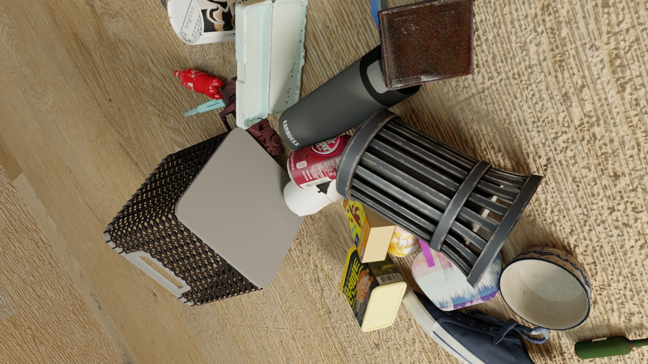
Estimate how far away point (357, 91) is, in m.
0.670
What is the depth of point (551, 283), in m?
0.614
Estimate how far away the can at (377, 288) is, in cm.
83.3
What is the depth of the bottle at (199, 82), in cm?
94.6
